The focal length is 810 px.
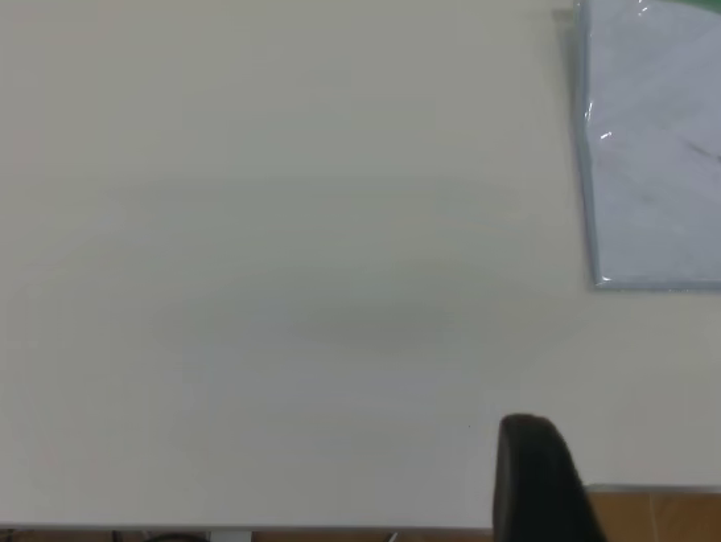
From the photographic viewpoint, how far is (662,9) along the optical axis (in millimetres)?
575

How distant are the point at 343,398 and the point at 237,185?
16.3 cm

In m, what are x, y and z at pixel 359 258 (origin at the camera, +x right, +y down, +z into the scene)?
(0.000, -0.008, 0.510)

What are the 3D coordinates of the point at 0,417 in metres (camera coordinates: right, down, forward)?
(-0.205, 0.084, 0.465)

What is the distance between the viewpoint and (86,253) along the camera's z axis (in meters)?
0.51

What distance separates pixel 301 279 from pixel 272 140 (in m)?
0.11

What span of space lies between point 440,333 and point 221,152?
0.634 feet

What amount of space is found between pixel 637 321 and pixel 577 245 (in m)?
0.06

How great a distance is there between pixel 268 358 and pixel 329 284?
60 mm

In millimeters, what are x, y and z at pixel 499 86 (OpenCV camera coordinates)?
(97, -129, 570)

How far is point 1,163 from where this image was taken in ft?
1.78

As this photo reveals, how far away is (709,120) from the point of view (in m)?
0.55

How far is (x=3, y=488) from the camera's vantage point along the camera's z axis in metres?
0.45

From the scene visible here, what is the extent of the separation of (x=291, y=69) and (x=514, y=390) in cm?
27.5

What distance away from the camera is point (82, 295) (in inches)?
19.62

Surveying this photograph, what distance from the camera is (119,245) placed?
0.51 metres

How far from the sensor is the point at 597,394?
0.47 meters

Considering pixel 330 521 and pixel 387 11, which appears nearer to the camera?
pixel 330 521

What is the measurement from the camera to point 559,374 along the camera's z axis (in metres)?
0.47
